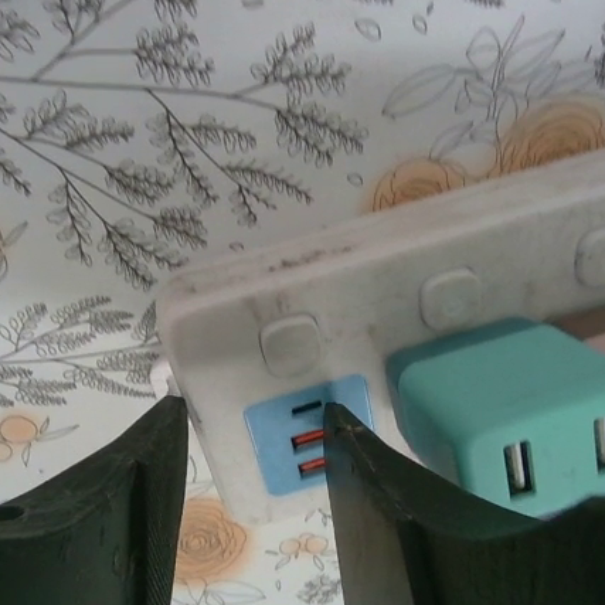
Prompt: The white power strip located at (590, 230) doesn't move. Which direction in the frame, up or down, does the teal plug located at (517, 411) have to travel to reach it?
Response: Up.

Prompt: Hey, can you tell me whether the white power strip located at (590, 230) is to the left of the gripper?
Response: No.

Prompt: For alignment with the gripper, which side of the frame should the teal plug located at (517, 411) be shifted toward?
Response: Left.

